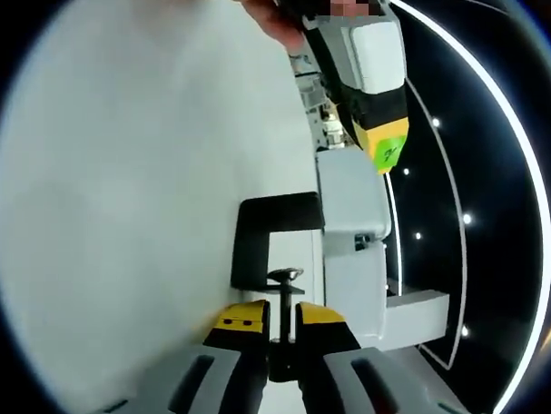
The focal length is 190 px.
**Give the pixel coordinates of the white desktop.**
<122, 218>

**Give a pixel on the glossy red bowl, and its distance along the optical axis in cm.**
I can't spot any glossy red bowl.

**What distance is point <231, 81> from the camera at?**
12.4 centimetres

